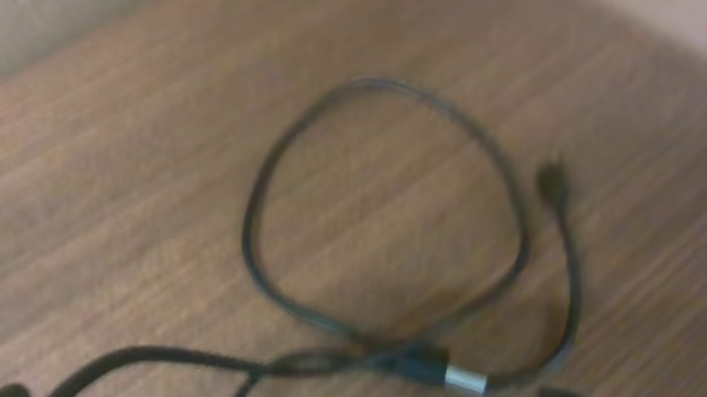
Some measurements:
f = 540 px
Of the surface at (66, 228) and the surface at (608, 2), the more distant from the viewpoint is the surface at (608, 2).
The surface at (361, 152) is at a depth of 23.4 cm.
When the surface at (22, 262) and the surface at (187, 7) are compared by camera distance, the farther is the surface at (187, 7).
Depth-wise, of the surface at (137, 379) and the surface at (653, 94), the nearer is the surface at (137, 379).
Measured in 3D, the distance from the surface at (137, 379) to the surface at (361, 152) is 12.8 cm.
